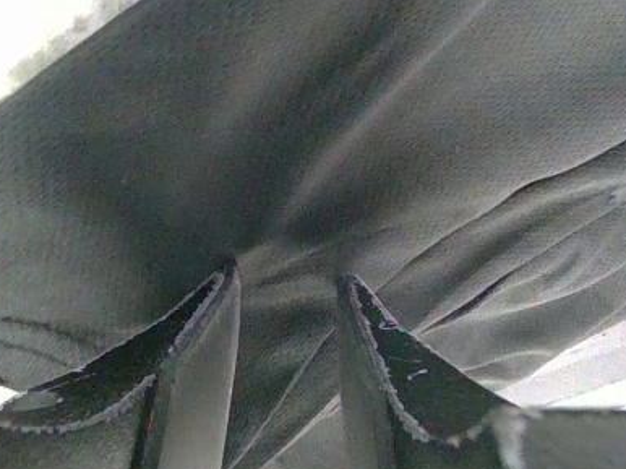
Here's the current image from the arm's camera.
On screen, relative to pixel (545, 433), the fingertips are higher.
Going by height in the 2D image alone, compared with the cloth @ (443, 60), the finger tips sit lower.
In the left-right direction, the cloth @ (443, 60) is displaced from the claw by 1.2 inches to the right.
